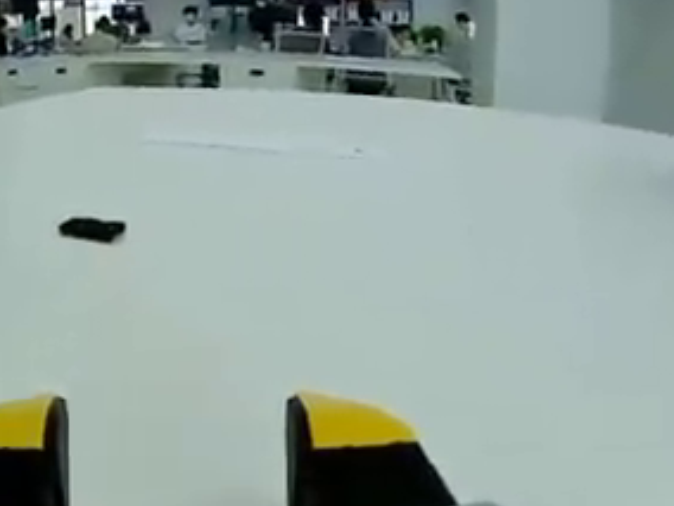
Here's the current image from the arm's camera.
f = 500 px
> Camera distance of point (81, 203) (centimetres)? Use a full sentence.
The range from the camera to point (81, 203) is 34.2 centimetres.
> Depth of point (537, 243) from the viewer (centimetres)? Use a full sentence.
In this image, the depth of point (537, 243) is roughly 34.6 centimetres.
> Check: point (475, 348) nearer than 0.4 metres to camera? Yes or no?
Yes.
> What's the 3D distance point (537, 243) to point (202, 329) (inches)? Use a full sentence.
The actual distance between point (537, 243) and point (202, 329) is close to 9.7 inches.
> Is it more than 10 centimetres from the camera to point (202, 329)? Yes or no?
Yes.
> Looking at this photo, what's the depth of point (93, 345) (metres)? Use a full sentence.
The distance from the camera to point (93, 345) is 0.193 metres.
